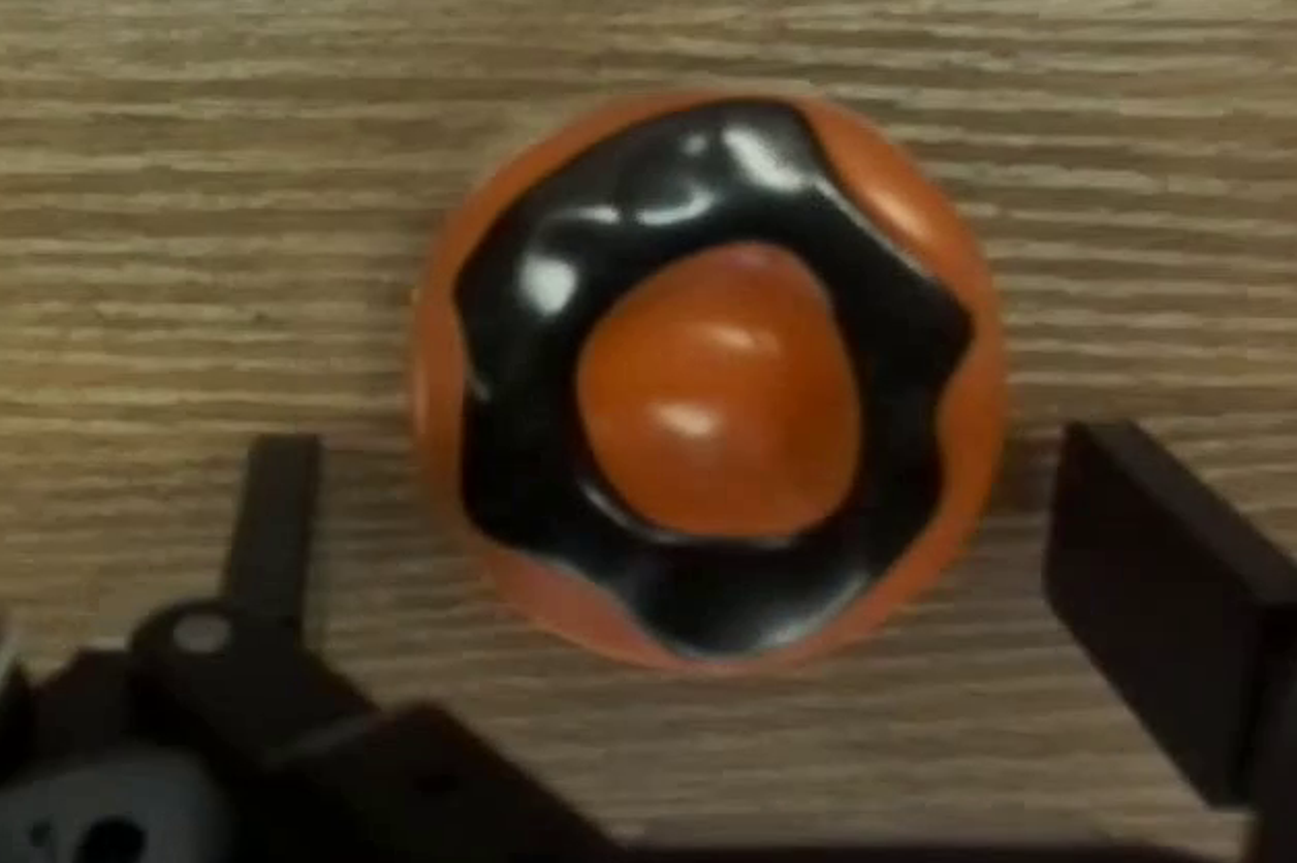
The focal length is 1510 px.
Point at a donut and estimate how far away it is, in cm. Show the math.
Location: (713, 385)
Endpoints: (412, 382), (1006, 382)
Size in pixels = 1006 - 412 = 594 px
Physical size ≈ 6.0 cm
Depth = focal length · physical size / size in pixels = 1510 · 6.0 / 594 = 15.3 cm
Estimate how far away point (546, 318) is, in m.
0.149
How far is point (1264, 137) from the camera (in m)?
0.168
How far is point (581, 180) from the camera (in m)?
0.150
